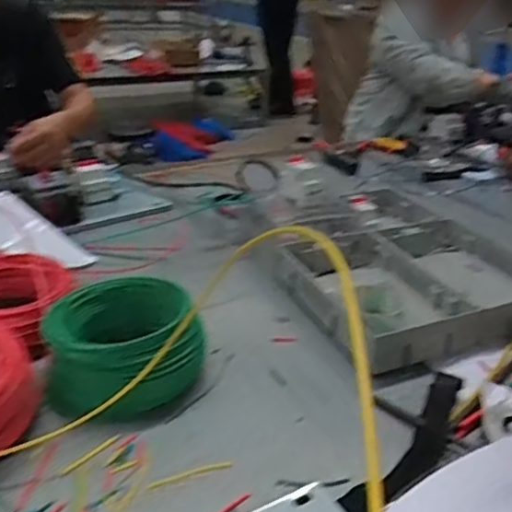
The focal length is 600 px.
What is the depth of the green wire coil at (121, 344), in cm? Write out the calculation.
Edge pixels: (40, 333), (206, 333)
True size ≈ 20.6 cm
Size in the image = 206 − 40 = 166 px
Distance = focal length × true size / size in the image = 600 × 20.6 / 166 = 74.5 cm
